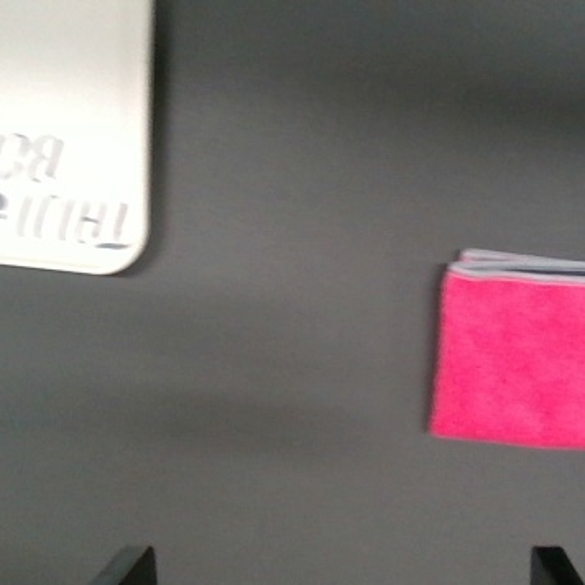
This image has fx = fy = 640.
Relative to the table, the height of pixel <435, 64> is 0.00 meters.
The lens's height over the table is 0.42 meters.
